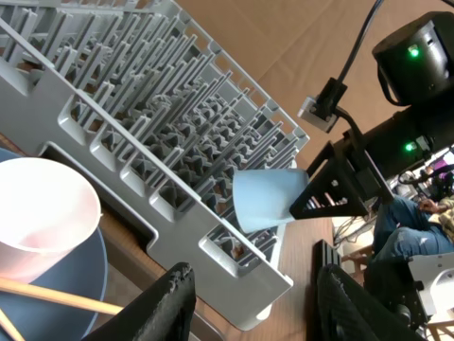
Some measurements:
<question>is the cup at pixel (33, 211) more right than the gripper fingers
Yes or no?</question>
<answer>No</answer>
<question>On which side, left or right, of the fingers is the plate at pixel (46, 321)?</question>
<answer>For alignment with the plate at pixel (46, 321), the direction of travel is left.</answer>
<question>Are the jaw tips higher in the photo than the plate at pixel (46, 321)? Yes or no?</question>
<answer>Yes.</answer>
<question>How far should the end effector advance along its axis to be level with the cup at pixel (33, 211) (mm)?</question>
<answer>The cup at pixel (33, 211) lies ahead of the gripper tips, along the gripper axis, by 124 mm.</answer>
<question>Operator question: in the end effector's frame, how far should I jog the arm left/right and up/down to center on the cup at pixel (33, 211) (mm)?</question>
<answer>The alignment correction needed for the cup at pixel (33, 211) in the end effector's frame is 169 mm to the left and 58 mm down.</answer>
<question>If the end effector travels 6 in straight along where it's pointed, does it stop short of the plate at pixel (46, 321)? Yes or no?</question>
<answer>No</answer>
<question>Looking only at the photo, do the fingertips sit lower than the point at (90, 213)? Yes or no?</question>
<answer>Yes.</answer>
